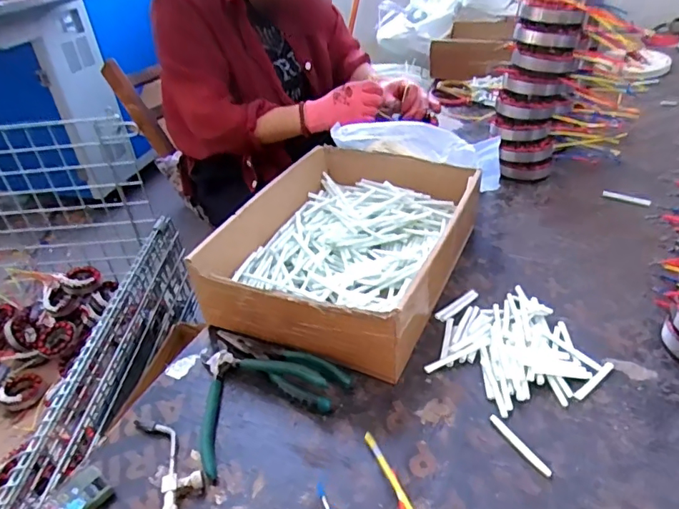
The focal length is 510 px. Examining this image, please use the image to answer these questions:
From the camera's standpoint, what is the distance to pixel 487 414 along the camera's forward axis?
0.46 meters

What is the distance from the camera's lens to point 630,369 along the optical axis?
0.49 m

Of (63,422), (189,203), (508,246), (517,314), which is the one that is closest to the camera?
(517,314)

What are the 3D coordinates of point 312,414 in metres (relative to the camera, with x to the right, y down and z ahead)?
(-0.025, 0.149, 0.478)

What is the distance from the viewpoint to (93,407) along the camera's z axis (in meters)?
0.87

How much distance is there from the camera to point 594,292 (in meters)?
0.59

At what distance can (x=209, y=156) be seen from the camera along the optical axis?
3.472ft

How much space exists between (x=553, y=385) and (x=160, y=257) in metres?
0.91

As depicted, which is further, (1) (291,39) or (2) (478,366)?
(1) (291,39)

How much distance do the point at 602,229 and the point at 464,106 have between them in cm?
48.4

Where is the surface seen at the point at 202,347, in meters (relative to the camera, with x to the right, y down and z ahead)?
(-0.148, 0.101, 0.556)

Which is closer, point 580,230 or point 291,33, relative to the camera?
point 580,230

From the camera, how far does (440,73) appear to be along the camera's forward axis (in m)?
1.19

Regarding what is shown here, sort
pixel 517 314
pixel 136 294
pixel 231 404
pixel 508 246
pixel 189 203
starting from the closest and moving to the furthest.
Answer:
pixel 231 404, pixel 517 314, pixel 508 246, pixel 136 294, pixel 189 203

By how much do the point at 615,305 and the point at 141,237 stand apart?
3.234 feet

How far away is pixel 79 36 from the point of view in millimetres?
1724

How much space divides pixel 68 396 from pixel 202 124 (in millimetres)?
544

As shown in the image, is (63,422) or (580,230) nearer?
(580,230)

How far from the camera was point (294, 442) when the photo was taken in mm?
456

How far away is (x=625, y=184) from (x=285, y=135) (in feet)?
1.89

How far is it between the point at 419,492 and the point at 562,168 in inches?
25.15

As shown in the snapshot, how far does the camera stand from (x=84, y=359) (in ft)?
2.80

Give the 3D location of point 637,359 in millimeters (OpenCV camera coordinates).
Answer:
(290, 103, 501)
